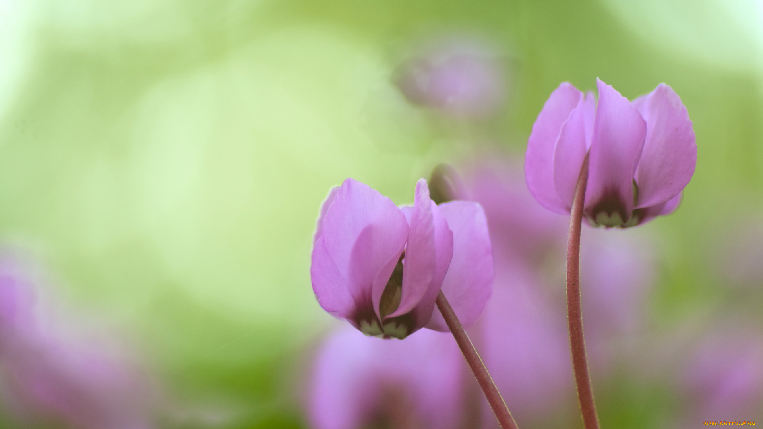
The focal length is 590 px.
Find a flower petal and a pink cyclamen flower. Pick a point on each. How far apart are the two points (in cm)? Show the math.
Flower petal: pixel (424, 259), depth ~ 6.3 cm
Pink cyclamen flower: pixel (400, 259), depth ~ 7.2 cm
Difference across the image ~ 0.2 cm
Depth difference = 7.2 - 6.3 = 0.9 cm
Total distance = sqrt(difference across the image**2 + depth difference**2) = sqrt(0.2**2 + 0.9**2) = 0.9 cm
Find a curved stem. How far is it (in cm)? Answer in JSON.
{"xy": [476, 366], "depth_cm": 6.4}
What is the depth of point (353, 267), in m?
0.068
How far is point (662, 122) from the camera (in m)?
0.071
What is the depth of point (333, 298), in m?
0.069
